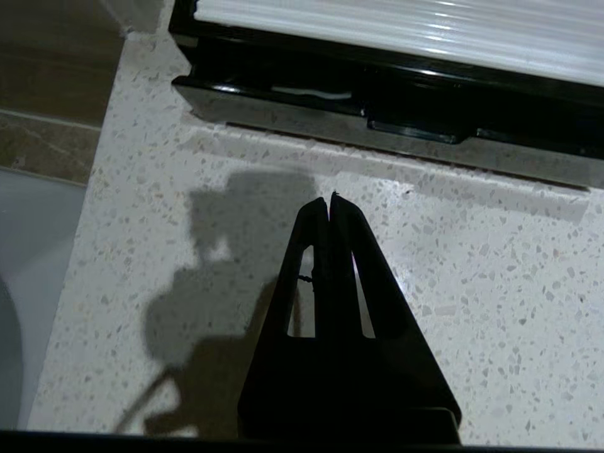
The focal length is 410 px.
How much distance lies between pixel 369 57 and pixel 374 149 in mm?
69

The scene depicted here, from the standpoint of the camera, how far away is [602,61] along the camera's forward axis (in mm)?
156

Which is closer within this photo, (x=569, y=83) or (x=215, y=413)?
(x=569, y=83)

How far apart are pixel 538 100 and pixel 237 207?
14.8 cm

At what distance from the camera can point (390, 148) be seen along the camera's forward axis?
21.2cm

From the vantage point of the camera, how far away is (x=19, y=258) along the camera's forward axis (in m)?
0.49

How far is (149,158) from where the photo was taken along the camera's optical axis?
23.0 cm

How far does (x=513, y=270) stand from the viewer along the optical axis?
0.22 meters

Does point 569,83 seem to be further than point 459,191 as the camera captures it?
No

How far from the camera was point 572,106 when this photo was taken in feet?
0.52

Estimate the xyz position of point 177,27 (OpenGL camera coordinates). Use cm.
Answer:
(-5.0, 8.0, -16.4)

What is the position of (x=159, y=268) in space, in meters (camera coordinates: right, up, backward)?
(-0.079, -0.023, -0.225)

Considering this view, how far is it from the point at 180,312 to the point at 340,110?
0.14 m

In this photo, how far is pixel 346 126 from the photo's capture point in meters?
0.19

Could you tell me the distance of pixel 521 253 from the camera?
0.22 m

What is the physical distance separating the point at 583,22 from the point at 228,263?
0.19 metres

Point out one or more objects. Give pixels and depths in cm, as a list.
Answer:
- flat white ribbed top panel (457,31): 15.9 cm
